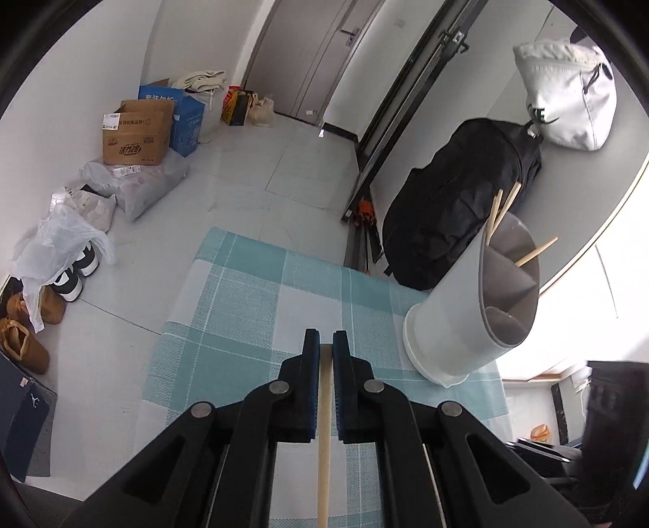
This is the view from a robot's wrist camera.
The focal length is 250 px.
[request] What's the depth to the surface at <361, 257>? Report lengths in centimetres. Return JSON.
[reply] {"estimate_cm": 100.7}
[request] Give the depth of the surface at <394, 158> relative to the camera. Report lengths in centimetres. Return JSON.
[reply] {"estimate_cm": 116.9}
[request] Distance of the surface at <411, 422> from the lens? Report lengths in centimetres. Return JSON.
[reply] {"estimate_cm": 6.1}
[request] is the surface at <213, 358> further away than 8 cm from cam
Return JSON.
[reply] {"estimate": true}
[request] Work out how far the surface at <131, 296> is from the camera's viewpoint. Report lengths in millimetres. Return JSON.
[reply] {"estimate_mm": 549}
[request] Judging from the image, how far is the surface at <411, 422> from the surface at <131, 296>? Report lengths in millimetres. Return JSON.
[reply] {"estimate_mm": 747}
